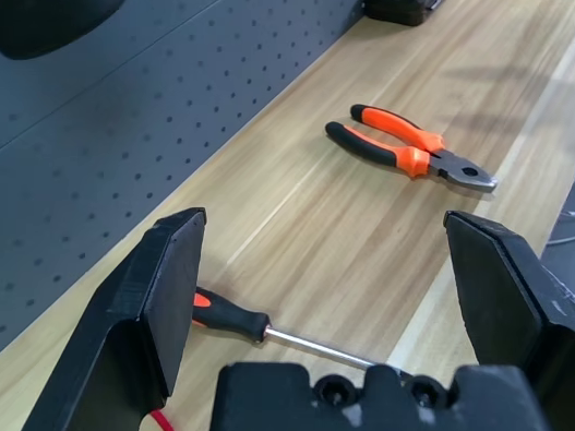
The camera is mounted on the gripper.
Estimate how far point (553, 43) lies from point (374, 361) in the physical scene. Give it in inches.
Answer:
15.7
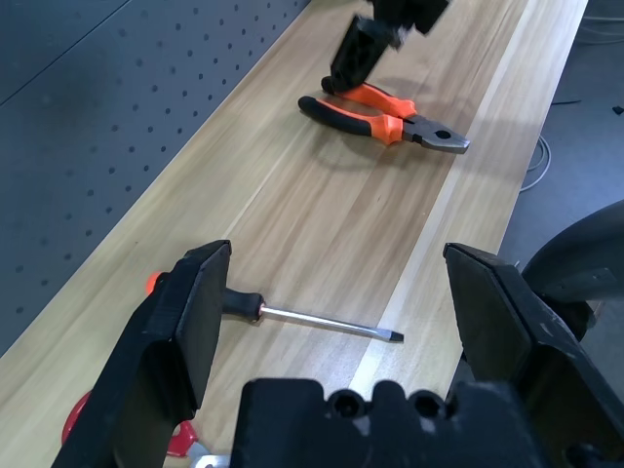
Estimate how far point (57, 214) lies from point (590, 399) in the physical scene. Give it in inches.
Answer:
12.6
